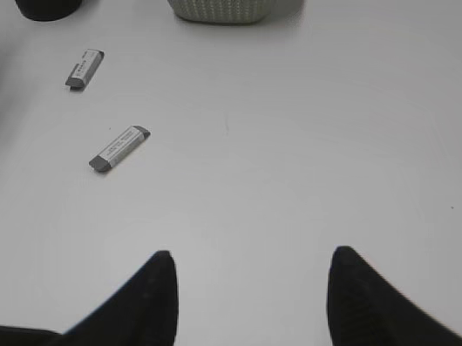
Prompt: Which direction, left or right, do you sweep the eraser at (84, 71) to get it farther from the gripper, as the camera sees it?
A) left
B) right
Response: A

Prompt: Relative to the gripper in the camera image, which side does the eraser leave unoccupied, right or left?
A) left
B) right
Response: B

